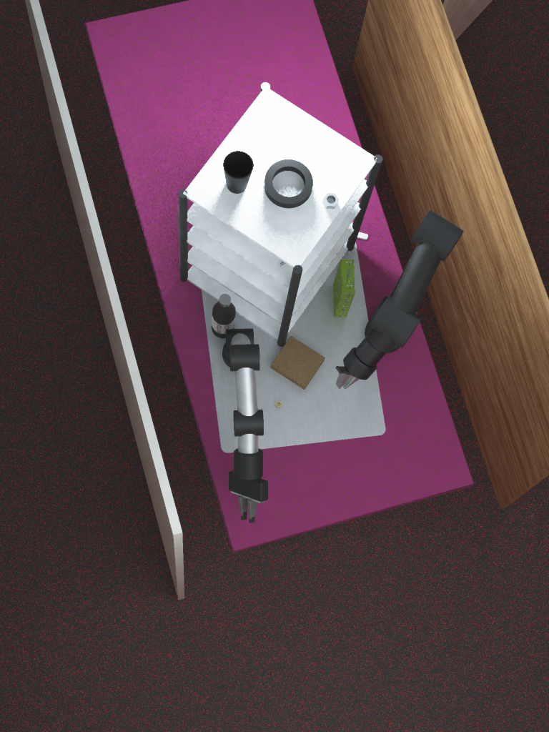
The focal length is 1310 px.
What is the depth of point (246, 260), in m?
3.120
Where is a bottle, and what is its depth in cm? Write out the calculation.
Location: (223, 316)
Endpoints: (212, 315), (235, 316)
Size in pixels = √((235 − 212)² + (316 − 315)²) = 23 px
Actual size ≈ 5.9 cm
Distance = focal length × actual size ÷ size in pixels = 1310 × 5.9 ÷ 23 = 336.0 cm
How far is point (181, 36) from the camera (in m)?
3.743
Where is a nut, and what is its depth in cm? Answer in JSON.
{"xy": [330, 196], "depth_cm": 301.0}
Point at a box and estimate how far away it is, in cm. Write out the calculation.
Location: (297, 362)
Endpoints: (280, 351), (314, 373)
Size in pixels = √((314 − 280)² + (373 − 351)²) = 40 px
Actual size ≈ 10.8 cm
Distance = focal length × actual size ÷ size in pixels = 1310 × 10.8 ÷ 40 = 353.7 cm
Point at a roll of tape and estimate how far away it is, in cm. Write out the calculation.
Location: (294, 168)
Endpoints: (264, 183), (312, 183)
Size in pixels = 312 − 264 = 48 px
Actual size ≈ 11.1 cm
Distance = focal length × actual size ÷ size in pixels = 1310 × 11.1 ÷ 48 = 302.9 cm
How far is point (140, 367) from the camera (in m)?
4.152
